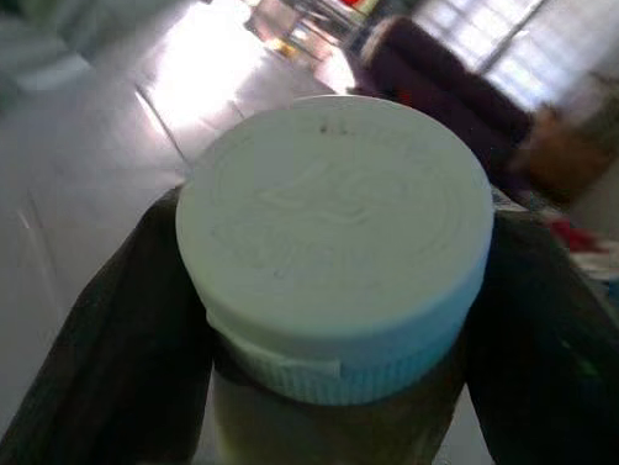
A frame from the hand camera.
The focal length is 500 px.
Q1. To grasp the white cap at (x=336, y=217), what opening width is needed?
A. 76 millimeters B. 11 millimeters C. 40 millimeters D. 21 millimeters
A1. C.

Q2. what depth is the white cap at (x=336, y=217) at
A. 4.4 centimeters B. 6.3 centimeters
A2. B.

